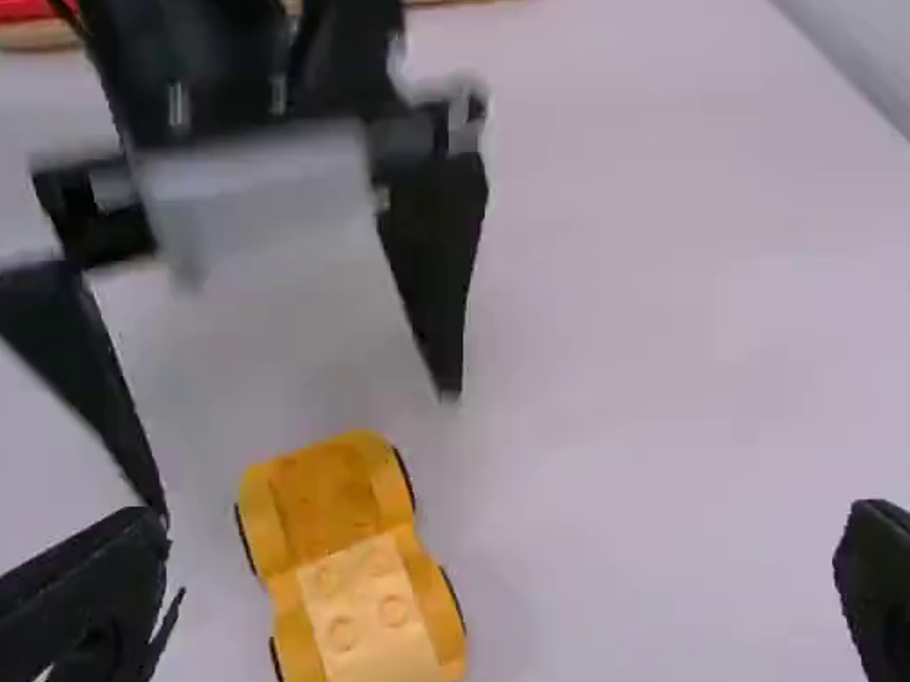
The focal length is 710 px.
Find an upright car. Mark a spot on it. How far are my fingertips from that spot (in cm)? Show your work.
Where the fingertips would meet: pixel (506, 543), depth ≈ 9.5 cm
Upright car: pixel (328, 494), depth ≈ 24.9 cm
Forward = object depth − fingertip depth = 24.9 − 9.5 = 15.4 cm
Right of the fingertips ≈ -6.1 cm
Down from the fingertips ≈ 3.9 cm
Straight-line distance = √(forward² + right² + down²) = √(15.4² + (-6.1)² + 3.9²) = 17.0 cm
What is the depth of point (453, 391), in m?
0.25
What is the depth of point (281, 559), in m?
0.23
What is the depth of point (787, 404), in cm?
32.7
